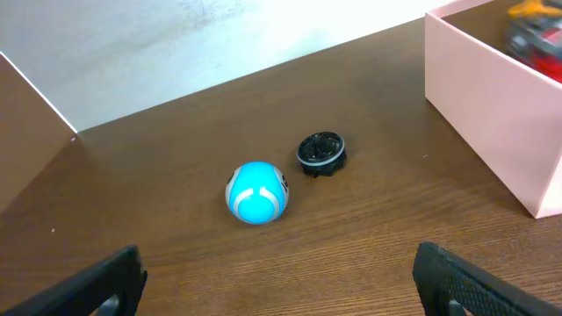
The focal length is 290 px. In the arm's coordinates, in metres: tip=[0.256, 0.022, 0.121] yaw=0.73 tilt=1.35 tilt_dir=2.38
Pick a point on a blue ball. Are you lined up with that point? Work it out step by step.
Blue ball: pixel (256, 193)
Where the gripper would land, going straight down: below the image
Gap right in the image ≈ -0.051 m
Gap up in the image ≈ 0.120 m
Image right, in the arm's axes = (cos(yaw), sin(yaw)) = (cos(0.73), sin(0.73)) = (0.745, 0.667)
Image up, in the arm's axes = (-sin(yaw), cos(yaw)) = (-0.667, 0.745)
Move = gap right × image right + gap up × image up = -0.051 × (0.745, 0.667) + 0.120 × (-0.667, 0.745) = (-0.118, 0.055) m
New position = tip + move = (0.256, 0.022) + (-0.118, 0.055) = (0.138, 0.077) m
Distance to move = √((-0.118)² + 0.055²) = 0.130 m
Lined up (within 0.02 m)? 0.130 ≥ 0.02, so no
